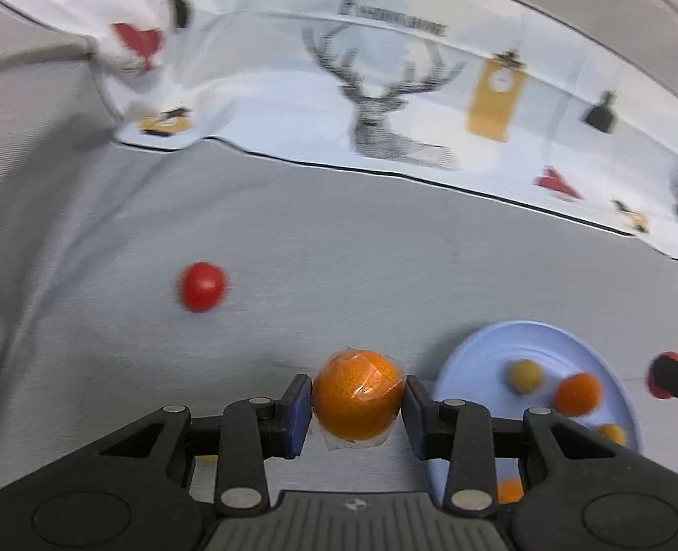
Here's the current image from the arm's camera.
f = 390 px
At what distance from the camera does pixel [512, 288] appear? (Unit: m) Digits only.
0.332
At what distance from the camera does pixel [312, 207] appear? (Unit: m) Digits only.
0.336
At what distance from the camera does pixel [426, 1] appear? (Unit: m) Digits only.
0.368
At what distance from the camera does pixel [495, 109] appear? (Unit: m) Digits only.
0.457
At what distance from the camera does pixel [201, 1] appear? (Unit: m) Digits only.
0.342
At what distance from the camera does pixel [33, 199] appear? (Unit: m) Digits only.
0.209
